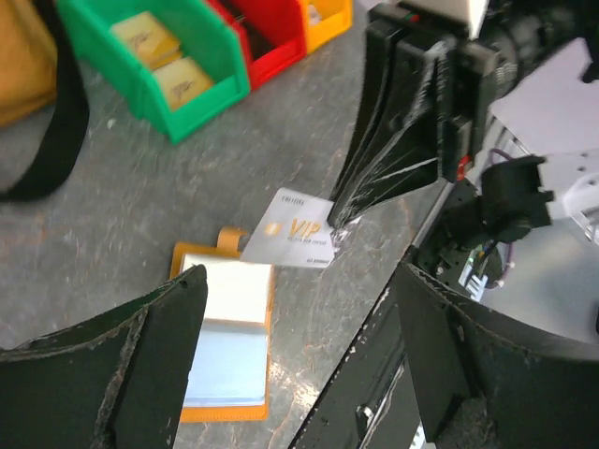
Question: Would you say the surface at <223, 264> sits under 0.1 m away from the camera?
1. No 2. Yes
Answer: 1. No

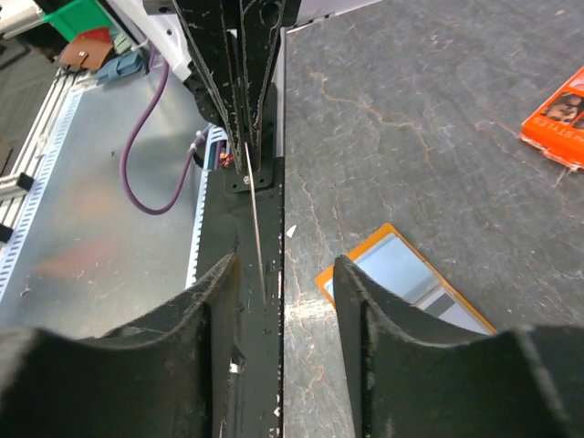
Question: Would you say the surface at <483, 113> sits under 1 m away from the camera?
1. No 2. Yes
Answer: 2. Yes

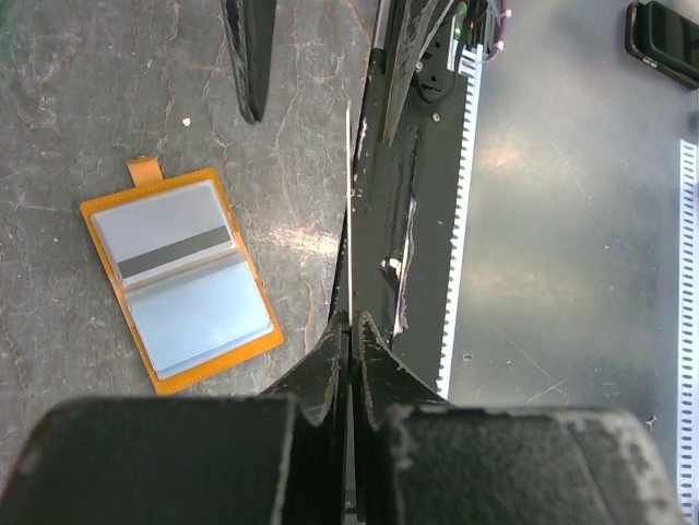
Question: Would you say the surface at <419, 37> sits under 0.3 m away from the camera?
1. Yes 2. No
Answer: 1. Yes

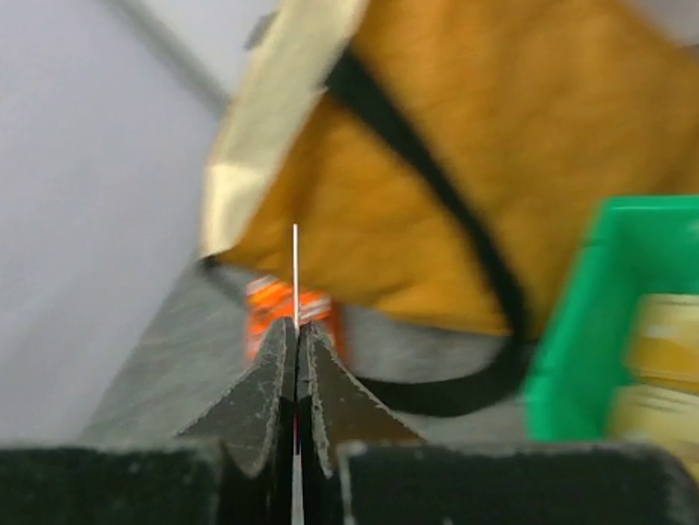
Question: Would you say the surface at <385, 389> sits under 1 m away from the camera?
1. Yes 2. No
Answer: 1. Yes

